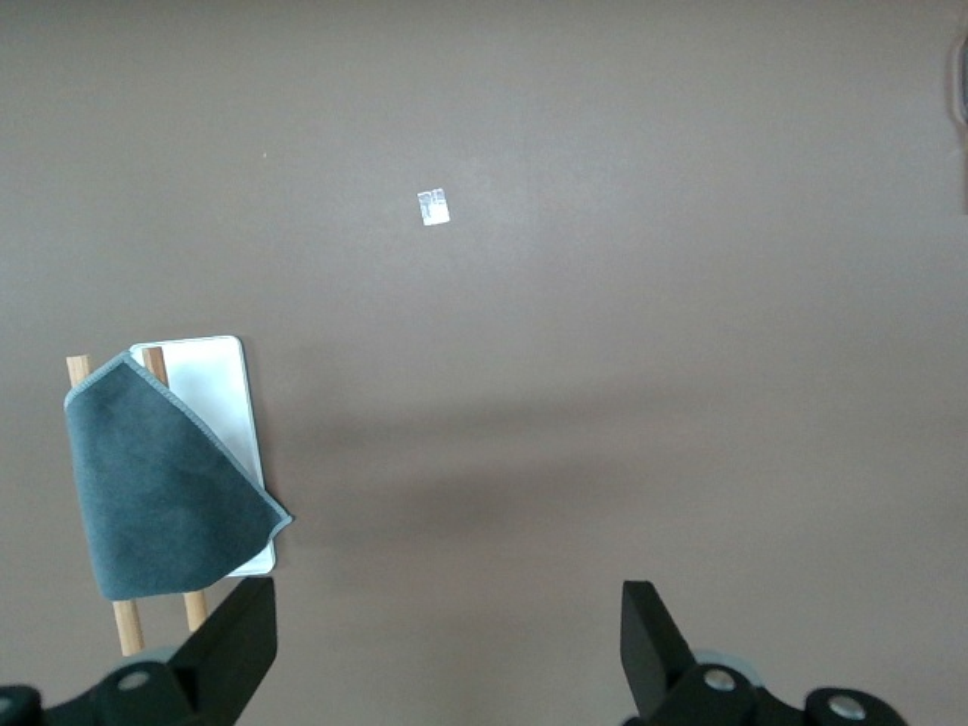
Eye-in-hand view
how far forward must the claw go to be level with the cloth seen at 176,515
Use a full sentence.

Counting only the direction the gripper points, the cloth seen at 176,515 is ahead of the jaw tips by 29.9 cm.

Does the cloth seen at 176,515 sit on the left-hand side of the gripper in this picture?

Yes.

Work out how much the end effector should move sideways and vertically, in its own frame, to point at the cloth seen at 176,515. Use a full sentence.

The sideways and vertical offset from the gripper's axis to the cloth seen at 176,515 is 24.2 cm to the left and 8.2 cm down.

